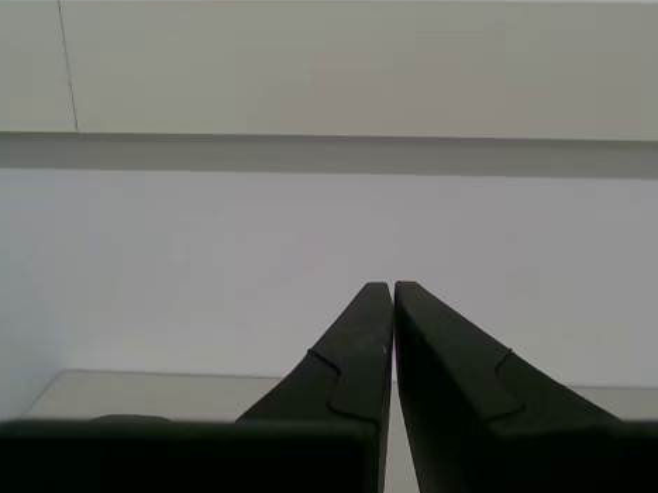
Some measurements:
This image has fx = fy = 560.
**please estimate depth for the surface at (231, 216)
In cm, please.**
57

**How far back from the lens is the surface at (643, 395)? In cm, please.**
61

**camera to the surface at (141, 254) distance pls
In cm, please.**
59

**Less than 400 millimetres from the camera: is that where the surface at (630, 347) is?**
no

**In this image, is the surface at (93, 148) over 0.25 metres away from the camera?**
yes

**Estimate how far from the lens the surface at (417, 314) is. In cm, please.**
9

